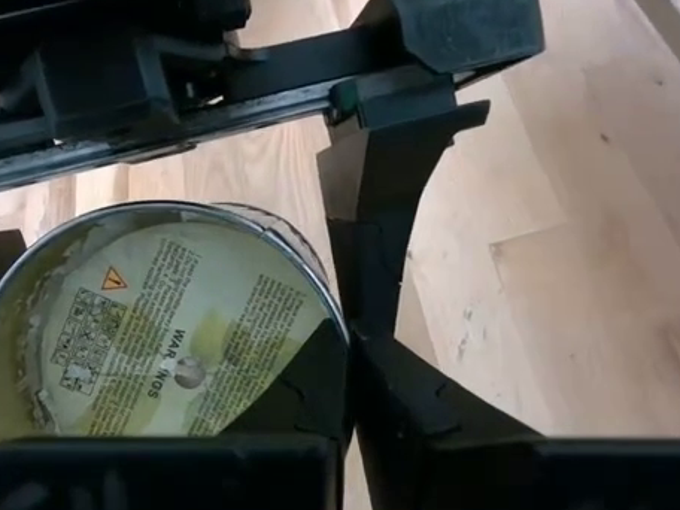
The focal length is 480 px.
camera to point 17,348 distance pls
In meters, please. 0.105 meters
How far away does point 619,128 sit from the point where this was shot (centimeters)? 30.7 centimeters
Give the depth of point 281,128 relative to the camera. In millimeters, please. 359 millimeters
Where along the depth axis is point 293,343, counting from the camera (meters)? 0.114 meters
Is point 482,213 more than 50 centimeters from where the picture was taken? no
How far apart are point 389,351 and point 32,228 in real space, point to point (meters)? 0.390 meters
